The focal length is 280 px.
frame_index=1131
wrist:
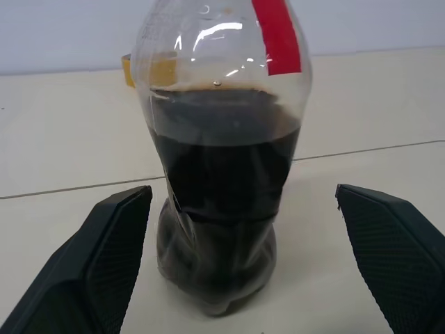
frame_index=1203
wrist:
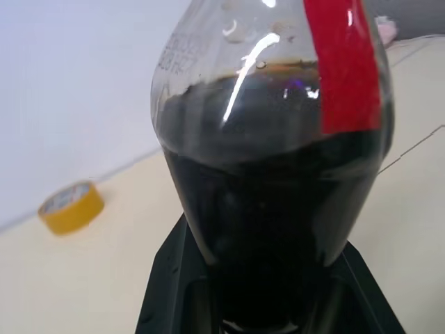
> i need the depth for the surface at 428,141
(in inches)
12.0
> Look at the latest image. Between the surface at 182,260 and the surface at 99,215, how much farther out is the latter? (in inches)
13.2
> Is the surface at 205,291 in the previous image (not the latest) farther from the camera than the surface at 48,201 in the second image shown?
No.
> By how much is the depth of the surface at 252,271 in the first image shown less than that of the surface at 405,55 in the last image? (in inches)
17.9
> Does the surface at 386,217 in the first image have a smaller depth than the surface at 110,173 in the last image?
Yes.
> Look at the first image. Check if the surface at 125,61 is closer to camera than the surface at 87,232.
No.
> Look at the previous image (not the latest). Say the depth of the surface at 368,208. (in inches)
3.2
